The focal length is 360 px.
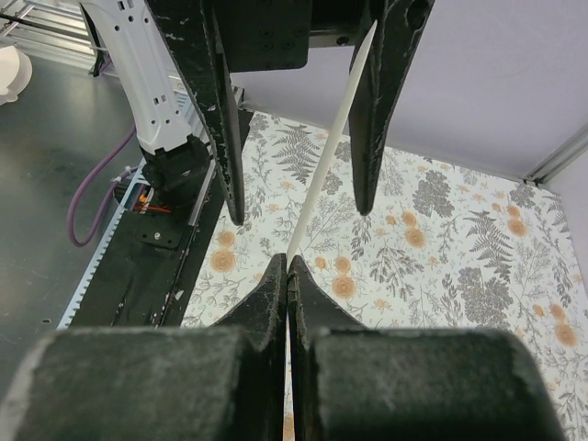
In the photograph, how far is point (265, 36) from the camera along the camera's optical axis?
159 millimetres

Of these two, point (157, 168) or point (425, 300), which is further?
point (425, 300)

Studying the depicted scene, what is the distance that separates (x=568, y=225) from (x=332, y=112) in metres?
0.562

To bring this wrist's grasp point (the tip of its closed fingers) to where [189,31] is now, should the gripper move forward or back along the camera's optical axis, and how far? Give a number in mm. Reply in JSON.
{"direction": "back", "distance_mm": 31}

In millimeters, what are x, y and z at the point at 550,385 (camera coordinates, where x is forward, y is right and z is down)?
(571, 414, 262)

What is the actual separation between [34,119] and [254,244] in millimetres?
467

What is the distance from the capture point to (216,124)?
137mm

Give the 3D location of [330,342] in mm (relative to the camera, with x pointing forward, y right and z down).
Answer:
(34, 4, 11)

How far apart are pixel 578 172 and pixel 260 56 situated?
0.862 meters

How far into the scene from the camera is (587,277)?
68.8cm

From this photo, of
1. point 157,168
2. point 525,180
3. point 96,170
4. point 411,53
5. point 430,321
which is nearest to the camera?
point 411,53

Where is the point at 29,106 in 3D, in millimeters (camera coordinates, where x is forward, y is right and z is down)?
(663, -489, -215)

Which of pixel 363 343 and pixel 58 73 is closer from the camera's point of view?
pixel 363 343

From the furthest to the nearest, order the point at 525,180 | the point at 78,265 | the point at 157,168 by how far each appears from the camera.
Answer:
the point at 525,180, the point at 78,265, the point at 157,168

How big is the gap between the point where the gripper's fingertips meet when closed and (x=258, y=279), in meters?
0.435

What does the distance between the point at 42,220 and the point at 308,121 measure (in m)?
0.560

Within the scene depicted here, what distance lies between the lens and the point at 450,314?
0.605 m

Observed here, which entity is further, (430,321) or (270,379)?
(430,321)

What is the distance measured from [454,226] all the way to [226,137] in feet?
2.170

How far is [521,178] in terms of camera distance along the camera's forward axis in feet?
2.809

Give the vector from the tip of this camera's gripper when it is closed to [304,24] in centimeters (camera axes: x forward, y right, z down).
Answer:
(0.5, 0.7, -10.3)

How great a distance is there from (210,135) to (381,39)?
0.071m

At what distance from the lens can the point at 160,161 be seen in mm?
482

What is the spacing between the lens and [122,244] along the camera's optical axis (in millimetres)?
559

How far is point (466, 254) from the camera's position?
67.5 centimetres

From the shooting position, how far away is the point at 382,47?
0.126m

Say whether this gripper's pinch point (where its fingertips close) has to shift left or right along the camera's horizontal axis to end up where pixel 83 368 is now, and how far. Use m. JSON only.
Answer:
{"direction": "left", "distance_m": 0.016}
